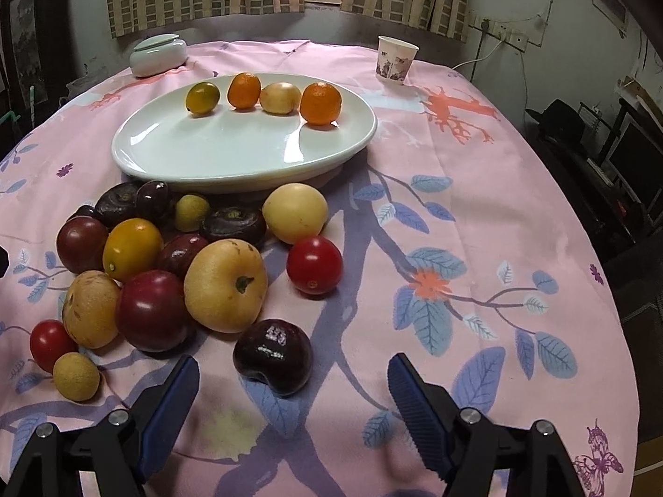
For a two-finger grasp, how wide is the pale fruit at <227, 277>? 3.9 centimeters
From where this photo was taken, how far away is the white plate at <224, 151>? 23.3 centimeters
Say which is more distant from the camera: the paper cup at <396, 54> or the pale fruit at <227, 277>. the paper cup
